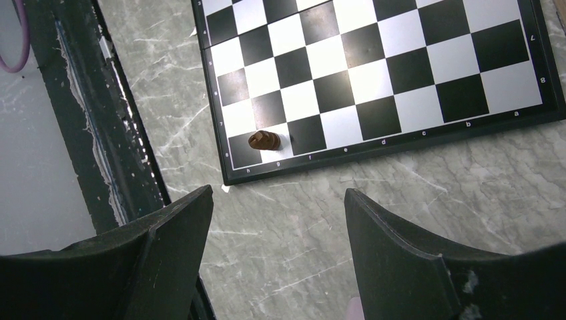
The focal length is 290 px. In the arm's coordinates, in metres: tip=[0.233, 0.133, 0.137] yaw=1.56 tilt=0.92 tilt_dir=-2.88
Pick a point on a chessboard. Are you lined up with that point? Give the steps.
Chessboard: pixel (372, 78)
Spot straight below the gripper: (328, 178)
Gap right in the picture ≈ 0.041 m
Gap up in the picture ≈ 0.086 m
Picture right, in the arm's axes = (cos(yaw), sin(yaw)) = (cos(1.56), sin(1.56)) = (0.011, 1.000)
Picture up, in the arm's axes = (-sin(yaw), cos(yaw)) = (-1.000, 0.011)
Move = gap right × picture right + gap up × picture up = 0.041 × (0.011, 1.000) + 0.086 × (-1.000, 0.011) = (-0.086, 0.042) m
Target = tip + move = (0.233, 0.133) + (-0.086, 0.042) = (0.147, 0.175) m
Distance to move = √((-0.086)² + 0.042²) = 0.096 m
Lined up (within 0.02 m)? 0.096 ≥ 0.02, so no
